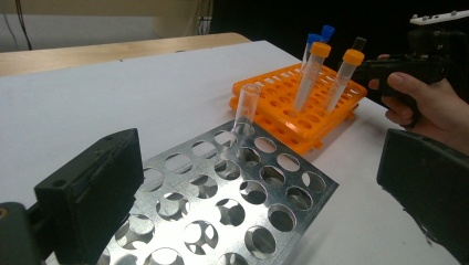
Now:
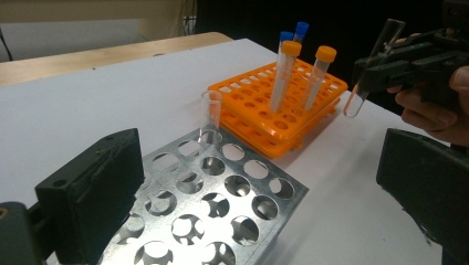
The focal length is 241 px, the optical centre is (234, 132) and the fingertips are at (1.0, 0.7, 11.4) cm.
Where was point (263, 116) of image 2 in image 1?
[287, 115]
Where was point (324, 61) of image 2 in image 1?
[351, 64]
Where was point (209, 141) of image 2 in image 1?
[241, 133]
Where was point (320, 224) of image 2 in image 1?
[341, 223]
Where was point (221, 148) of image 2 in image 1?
[254, 141]
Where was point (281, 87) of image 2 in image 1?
[307, 87]
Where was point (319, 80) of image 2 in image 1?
[342, 83]
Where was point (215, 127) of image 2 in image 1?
[246, 121]
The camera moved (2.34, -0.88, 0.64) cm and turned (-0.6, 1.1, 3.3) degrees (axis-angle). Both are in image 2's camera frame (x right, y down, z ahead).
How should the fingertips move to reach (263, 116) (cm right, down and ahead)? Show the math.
In image 1: (287, 115)
Lens distortion: small
With the camera's turn undone = (287, 115) rotated by (0.6, -1.1, -3.3) degrees = (281, 110)
Parallax in x = 281 − 263 = 18 px
Pixels from centre = 281 − 234 = 47 px
Depth = (focal length × move right − pixels from centre × move ahead) ÷ parallax = (241 × 2.34 − 47 × 0.64) ÷ 18 = (563.94 − 30.08) ÷ 18 = 533.86 ÷ 18 = 29.7 cm
Right of the camera = (x − centre x) × depth ÷ focal length = (263 − 234) × 29.7 ÷ 241 = 3.6 cm
Down from the camera = (y − centre y) × depth ÷ focal length = (116 − 132) × 29.7 ÷ 241 = -2.0 cm
Offset = (right, down, depth) − fingertips = (3.6, -2.0, 29.7) − (1.0, 0.7, 11.4) = (2.6, -2.7, 18.3) cm
Is that point where the fingertips would close? no
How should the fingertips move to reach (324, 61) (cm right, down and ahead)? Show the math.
In image 1: (351, 64)
Lens distortion: small
With the camera's turn undone = (351, 64) rotated by (0.6, -1.1, -3.3) degrees = (342, 55)
Parallax in x = 342 − 324 = 18 px
Pixels from centre = 342 − 234 = 108 px
Depth = (focal length × move right − pixels from centre × move ahead) ÷ parallax = (241 × 2.34 − 108 × 0.64) ÷ 18 = (563.94 − 69.12) ÷ 18 = 494.82 ÷ 18 = 27.5 cm
Right of the camera ≈ 10.4 cm
Down from the camera ≈ -8.2 cm
Offset = (right, down, depth) − fingertips = (10.4, -8.2, 27.5) − (1.0, 0.7, 11.4) = (9.4, -8.9, 16.1) cm
Is that point where the fingertips would close? no
